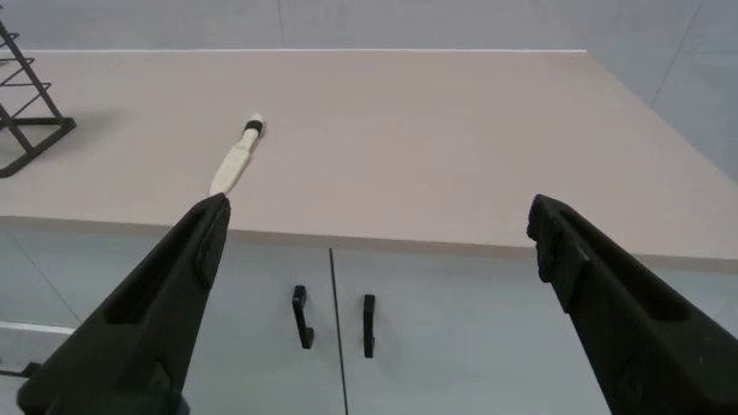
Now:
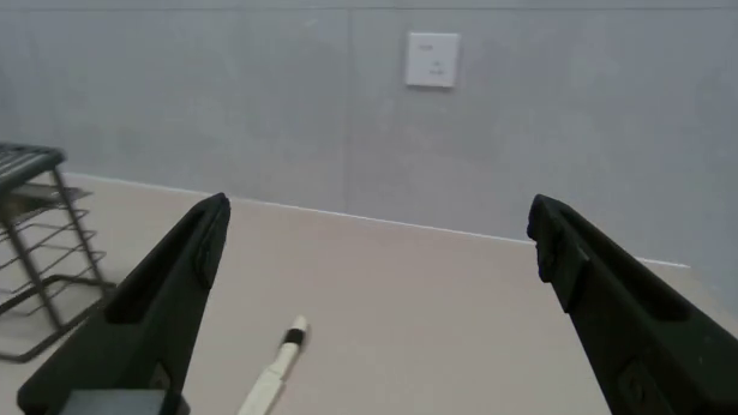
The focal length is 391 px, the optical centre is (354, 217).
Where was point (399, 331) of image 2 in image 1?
[343, 112]
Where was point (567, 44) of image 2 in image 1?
out of view
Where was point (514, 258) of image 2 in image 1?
[434, 61]
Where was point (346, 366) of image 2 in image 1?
[303, 136]
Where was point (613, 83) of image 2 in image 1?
out of view
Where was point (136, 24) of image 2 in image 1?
out of view
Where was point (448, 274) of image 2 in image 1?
[379, 76]
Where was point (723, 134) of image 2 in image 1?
out of view
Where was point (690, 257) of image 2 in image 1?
[578, 50]
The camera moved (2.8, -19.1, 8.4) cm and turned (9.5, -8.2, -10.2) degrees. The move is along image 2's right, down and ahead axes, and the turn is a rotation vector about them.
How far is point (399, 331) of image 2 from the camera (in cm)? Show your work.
In image 1: (343, 112)
Lens distortion: small
Corrected for the turn = (343, 112) rotated by (-9.5, 8.2, 10.2) degrees = (411, 183)
Disparity in y = 183 - 331 = -148 px
Pixels from centre = 183 - 217 = -34 px
Depth = (focal length * move down - pixels from centre * move ahead) / disparity = (391 * (-19.1) - (-34) * 8.4) / (-148) = (-7468.1 - (-285.6)) / (-148) = -7182.5 / (-148) = 48.5 cm
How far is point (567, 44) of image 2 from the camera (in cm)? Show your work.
In image 1: out of view, so can't triangulate
Depth by eye ≈ 59.5 cm
